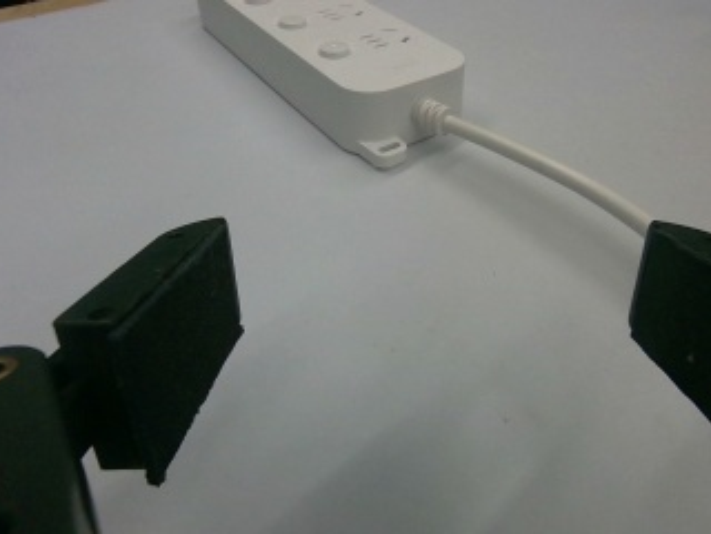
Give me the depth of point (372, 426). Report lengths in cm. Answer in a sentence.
In camera coordinates, point (372, 426) has a depth of 13.1 centimeters.
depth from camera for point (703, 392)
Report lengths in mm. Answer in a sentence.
The distance from the camera to point (703, 392) is 76 millimeters.
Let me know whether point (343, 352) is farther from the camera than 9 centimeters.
Yes
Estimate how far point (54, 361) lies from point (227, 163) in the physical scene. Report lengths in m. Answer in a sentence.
The vector from point (227, 163) to point (54, 361) has a length of 0.164 meters.
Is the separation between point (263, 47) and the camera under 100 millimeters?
No
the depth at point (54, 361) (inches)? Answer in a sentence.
Point (54, 361) sits 2.8 inches from the camera.
